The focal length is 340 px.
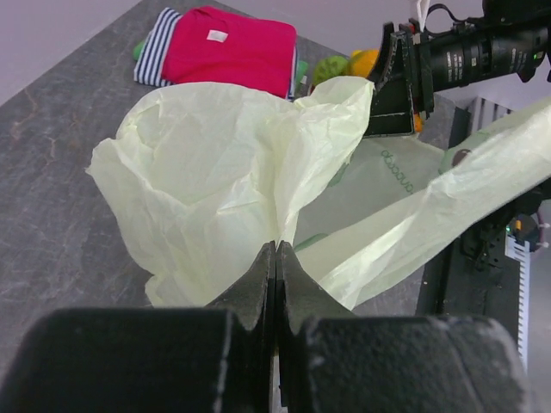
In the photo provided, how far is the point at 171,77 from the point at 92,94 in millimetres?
137

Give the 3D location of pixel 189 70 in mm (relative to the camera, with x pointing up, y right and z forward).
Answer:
(234, -155, 575)

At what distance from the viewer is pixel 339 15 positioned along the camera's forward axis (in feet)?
2.352

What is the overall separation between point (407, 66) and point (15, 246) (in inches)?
19.85

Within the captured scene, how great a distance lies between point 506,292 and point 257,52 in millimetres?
580

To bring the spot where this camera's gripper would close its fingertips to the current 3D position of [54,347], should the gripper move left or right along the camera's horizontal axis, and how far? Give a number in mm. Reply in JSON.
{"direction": "left", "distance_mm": 20}

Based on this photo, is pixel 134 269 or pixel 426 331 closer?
pixel 426 331

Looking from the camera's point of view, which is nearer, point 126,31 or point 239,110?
point 239,110

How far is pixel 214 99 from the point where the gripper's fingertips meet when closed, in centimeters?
13.5

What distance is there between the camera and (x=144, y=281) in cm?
43.0

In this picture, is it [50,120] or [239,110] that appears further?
[50,120]

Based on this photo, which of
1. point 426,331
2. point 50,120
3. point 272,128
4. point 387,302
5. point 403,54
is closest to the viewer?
point 426,331

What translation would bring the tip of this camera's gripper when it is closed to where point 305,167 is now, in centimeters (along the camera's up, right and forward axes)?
(4.0, 1.5, 3.4)

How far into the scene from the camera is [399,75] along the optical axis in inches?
12.75

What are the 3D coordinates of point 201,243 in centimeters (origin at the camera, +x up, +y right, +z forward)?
(-2.1, -4.5, 19.6)

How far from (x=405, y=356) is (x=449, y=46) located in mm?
370

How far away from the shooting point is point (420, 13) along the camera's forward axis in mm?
322

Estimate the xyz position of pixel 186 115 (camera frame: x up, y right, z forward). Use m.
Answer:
(0.064, -0.065, 0.234)

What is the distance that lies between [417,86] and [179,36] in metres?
0.470

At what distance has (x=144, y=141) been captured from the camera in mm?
233

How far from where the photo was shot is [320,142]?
0.193m

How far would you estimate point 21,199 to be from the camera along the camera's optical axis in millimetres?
456

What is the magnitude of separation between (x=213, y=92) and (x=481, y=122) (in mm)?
669

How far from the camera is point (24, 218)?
444mm

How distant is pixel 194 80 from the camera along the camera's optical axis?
22.64 inches

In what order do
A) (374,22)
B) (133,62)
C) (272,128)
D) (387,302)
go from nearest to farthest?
1. (272,128)
2. (387,302)
3. (133,62)
4. (374,22)

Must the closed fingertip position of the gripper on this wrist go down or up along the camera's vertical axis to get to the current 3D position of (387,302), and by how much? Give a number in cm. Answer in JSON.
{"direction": "down", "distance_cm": 11.4}
